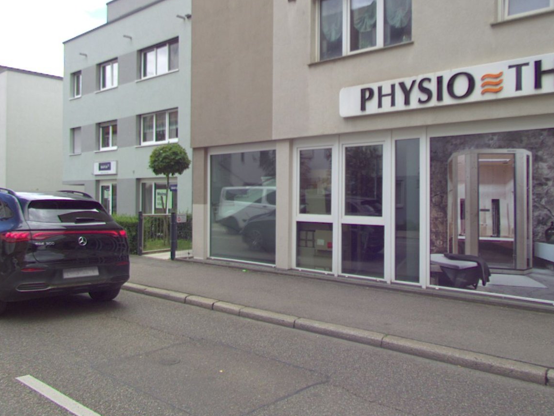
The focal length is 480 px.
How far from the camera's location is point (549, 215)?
21.7 feet

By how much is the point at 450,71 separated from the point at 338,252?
139 inches

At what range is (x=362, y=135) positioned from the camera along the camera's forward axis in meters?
8.43

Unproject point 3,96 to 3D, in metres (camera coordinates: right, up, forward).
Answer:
(-17.28, 6.86, 29.79)

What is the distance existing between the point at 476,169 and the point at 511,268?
1.45 m

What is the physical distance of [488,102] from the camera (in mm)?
6898

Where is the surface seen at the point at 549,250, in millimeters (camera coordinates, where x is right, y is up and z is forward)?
(3697, -555, 6619)

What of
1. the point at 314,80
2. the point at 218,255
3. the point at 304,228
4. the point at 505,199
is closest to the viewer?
the point at 505,199

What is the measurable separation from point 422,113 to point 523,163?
1.61 metres

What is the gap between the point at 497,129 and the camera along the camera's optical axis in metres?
7.00

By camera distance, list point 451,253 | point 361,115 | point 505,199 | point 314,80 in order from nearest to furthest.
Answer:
point 505,199 < point 451,253 < point 361,115 < point 314,80

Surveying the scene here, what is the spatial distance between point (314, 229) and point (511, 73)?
429 cm

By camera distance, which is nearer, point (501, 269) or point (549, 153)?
point (549, 153)

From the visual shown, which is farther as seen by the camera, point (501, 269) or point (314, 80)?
point (314, 80)

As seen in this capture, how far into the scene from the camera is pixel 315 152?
10033 millimetres

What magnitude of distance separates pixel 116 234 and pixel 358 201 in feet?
15.9

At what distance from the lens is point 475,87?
703cm

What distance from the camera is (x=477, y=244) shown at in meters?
7.19

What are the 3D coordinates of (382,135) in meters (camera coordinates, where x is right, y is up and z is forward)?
(1.80, 1.20, 8.17)

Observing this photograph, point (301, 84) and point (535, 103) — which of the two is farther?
point (301, 84)

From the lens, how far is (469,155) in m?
7.26

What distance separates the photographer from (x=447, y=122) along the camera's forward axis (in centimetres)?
744

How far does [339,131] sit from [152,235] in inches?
155
